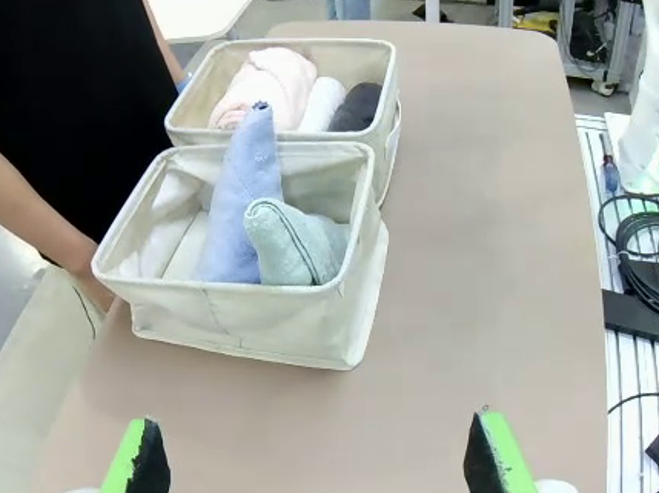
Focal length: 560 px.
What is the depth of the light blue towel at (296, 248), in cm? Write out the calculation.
Real size ≈ 7.1 cm
Edges: (296, 208), (296, 284)
Apparent size = 284 - 208 = 76 px
Depth = focal length * real size / apparent size = 560 * 7.1 / 76 = 52.3 cm
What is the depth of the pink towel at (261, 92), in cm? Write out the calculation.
Real size ≈ 10.5 cm
Edges: (231, 82), (305, 107)
Apparent size = sqrt((305 - 231)^2 + (107 - 82)^2) = 78 px
Depth = focal length * real size / apparent size = 560 * 10.5 / 78 = 75.4 cm
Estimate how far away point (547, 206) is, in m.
0.691
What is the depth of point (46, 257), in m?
0.746
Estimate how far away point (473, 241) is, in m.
0.670
